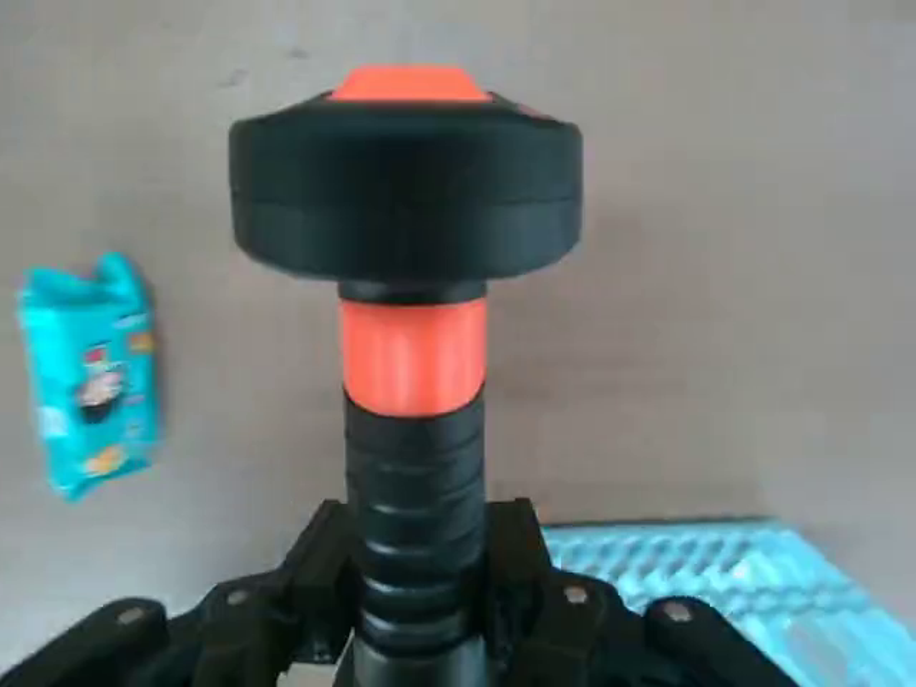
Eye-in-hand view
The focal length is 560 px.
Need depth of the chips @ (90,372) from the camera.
The camera is 28.2 centimeters from the chips @ (90,372).
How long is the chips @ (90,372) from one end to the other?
11.3 centimeters.
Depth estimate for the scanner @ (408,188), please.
Roughly 7.1 centimeters.
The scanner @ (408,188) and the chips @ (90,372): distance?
Roughly 28.1 centimeters in a straight line.
